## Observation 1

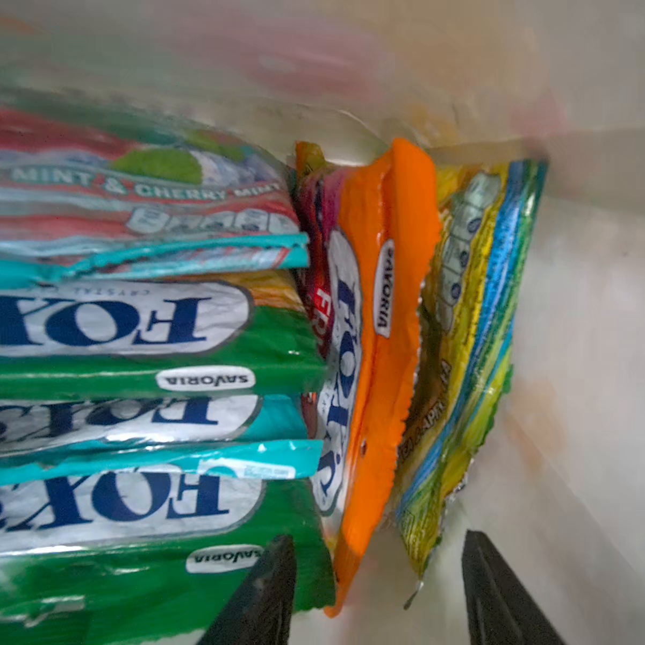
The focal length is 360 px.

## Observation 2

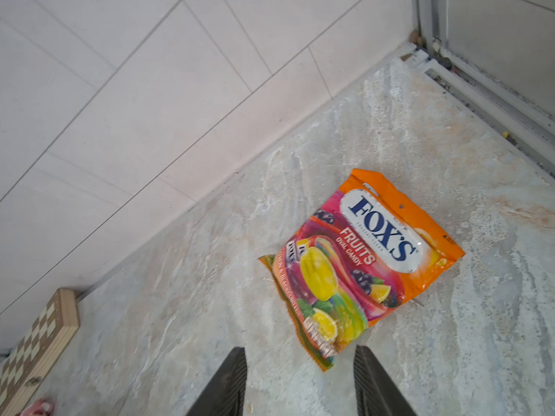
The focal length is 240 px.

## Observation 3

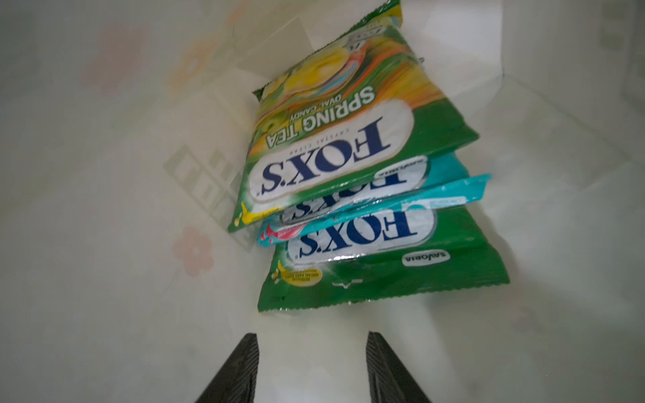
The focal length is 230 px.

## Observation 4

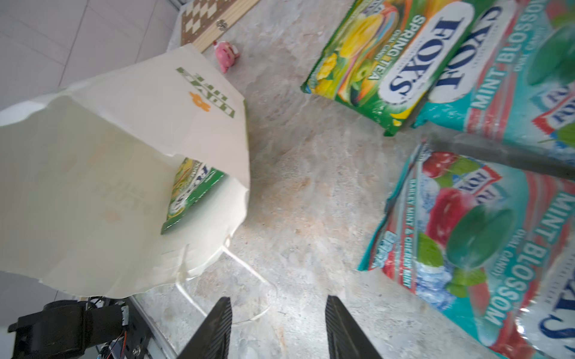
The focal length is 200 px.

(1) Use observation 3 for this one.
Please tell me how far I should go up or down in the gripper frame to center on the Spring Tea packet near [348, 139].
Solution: The vertical component of the Spring Tea packet near [348, 139]'s offset from the gripper axis, in the wrist image, is 6.6 centimetres up.
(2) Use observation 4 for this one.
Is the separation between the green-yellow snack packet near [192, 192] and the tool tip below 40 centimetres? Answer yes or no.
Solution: yes
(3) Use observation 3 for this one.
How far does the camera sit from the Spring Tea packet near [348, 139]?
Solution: The camera is separated from the Spring Tea packet near [348, 139] by 12.9 centimetres.
